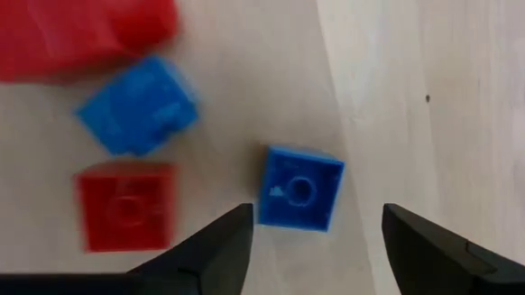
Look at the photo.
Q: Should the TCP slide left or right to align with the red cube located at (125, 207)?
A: left
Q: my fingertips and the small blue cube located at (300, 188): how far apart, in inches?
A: 1.0 inches
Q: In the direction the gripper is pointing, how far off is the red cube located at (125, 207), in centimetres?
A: 0.7 centimetres
